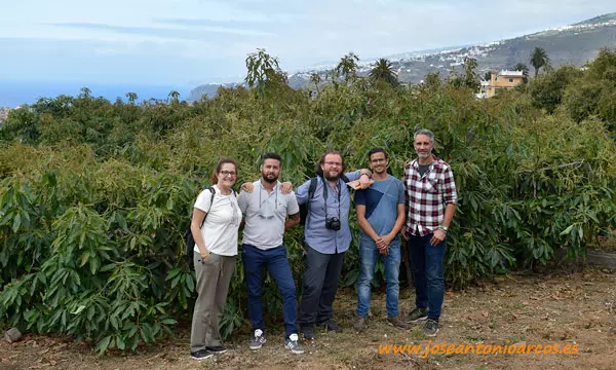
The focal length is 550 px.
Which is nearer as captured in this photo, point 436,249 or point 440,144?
point 436,249

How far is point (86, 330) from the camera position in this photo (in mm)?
4422

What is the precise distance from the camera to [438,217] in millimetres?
4484

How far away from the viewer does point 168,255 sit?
4594 mm

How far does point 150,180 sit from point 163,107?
56.3 ft

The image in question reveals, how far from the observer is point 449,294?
19.2ft

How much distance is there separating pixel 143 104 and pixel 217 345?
19.8 m

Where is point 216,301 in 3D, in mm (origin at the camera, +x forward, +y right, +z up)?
(4242, -709, -899)

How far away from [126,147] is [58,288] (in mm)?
1871

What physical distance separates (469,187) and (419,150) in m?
1.59

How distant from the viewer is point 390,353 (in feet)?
13.6

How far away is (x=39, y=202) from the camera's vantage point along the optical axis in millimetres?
4660

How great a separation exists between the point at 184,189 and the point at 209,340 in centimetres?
121

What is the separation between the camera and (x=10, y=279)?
4895mm

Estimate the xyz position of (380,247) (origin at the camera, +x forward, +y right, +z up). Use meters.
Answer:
(4.50, 0.59, -0.51)

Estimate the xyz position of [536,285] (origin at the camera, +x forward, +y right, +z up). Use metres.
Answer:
(6.11, 2.54, -1.11)

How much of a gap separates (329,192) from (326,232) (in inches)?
12.5

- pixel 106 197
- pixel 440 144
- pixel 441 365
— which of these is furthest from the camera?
pixel 440 144

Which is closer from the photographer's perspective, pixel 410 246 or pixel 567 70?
pixel 410 246

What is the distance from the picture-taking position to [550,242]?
20.1 ft

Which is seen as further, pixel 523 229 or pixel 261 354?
pixel 523 229

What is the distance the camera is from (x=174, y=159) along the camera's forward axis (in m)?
5.26

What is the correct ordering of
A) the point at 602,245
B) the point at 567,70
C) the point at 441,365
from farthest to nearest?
the point at 567,70
the point at 602,245
the point at 441,365
